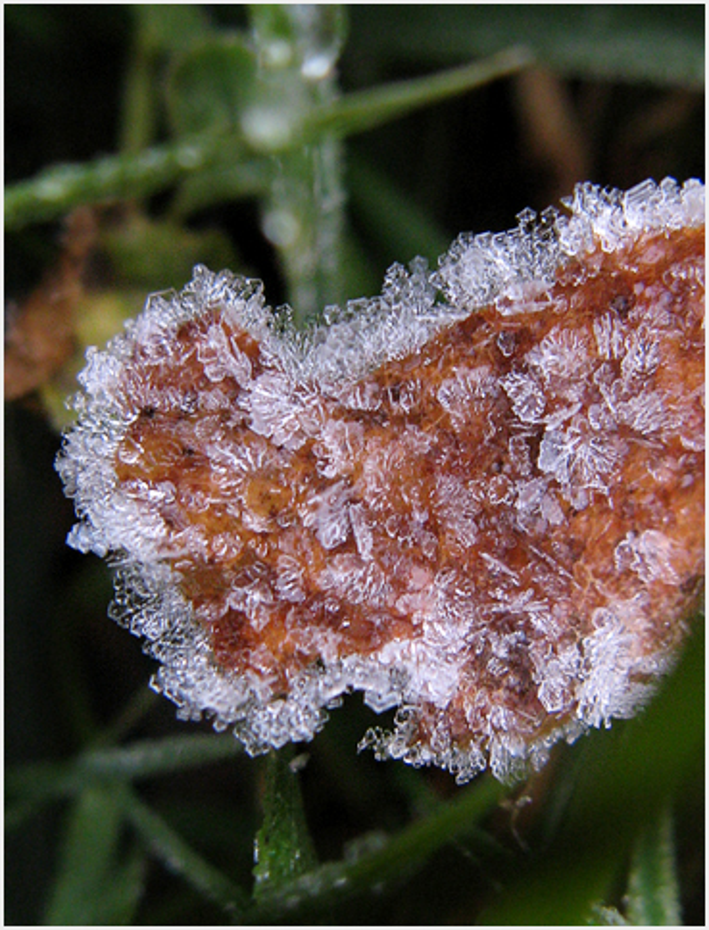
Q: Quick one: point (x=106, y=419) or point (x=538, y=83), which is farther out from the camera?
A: Point (x=538, y=83)
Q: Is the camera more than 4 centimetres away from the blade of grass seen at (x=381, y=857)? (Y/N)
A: Y
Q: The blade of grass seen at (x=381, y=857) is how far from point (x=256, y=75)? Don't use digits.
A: Four centimetres
